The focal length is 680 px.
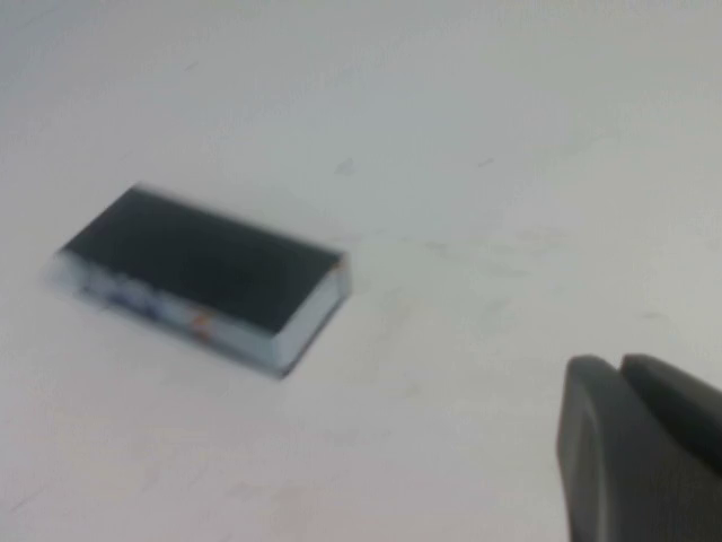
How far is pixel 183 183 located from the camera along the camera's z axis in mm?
562

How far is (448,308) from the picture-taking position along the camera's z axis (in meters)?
0.439

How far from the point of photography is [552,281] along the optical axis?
0.444m

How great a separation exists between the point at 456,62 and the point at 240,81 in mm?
207

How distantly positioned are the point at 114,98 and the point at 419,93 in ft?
0.970

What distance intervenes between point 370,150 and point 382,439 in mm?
273

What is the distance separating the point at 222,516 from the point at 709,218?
364 millimetres

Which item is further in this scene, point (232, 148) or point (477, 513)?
point (232, 148)

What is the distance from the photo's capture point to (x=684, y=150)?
51.7cm

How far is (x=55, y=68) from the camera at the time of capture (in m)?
0.725

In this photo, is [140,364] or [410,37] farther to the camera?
[410,37]

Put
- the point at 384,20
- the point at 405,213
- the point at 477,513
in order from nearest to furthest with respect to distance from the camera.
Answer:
the point at 477,513
the point at 405,213
the point at 384,20

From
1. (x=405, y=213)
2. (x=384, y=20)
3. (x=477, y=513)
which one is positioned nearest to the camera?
(x=477, y=513)

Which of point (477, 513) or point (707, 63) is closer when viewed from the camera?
point (477, 513)

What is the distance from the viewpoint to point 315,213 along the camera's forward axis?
0.520m

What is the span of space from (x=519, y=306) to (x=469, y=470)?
0.389ft

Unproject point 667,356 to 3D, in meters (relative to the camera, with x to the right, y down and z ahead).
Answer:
(0.176, 0.040, 0.394)

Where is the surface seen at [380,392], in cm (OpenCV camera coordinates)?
(1.3, 6.2, 40.0)

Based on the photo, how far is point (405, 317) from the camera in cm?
43.8

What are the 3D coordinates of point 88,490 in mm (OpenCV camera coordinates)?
(-147, 111, 376)

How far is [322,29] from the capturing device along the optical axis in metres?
0.717

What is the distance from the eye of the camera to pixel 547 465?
357mm
